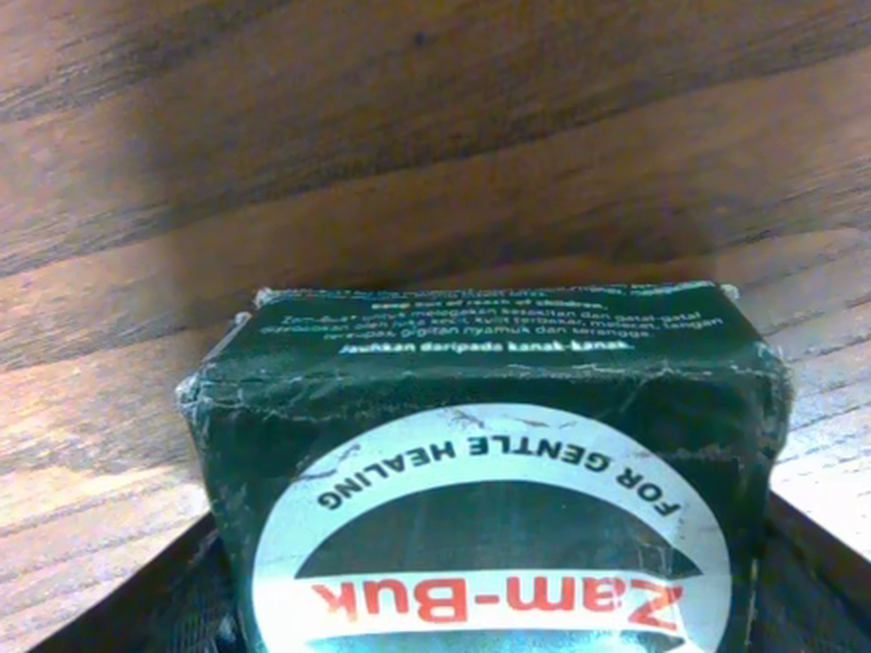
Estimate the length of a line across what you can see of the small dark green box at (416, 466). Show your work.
Physical span ~ 5.8 cm
Edge pixels: (201, 466), (770, 466)
Span in pixels = 770 - 201 = 569 px
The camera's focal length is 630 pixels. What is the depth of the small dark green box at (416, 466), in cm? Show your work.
Depth = focal length * physical span / span in pixels = 630 * 5.8 / 569 = 6.4 cm
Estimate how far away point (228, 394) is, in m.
0.062
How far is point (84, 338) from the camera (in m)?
0.089
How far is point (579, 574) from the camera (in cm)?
6.8
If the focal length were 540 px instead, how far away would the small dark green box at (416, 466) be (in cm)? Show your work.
Depth = focal length * physical span / span in pixels = 540 * 5.8 / 569 = 5.5 cm
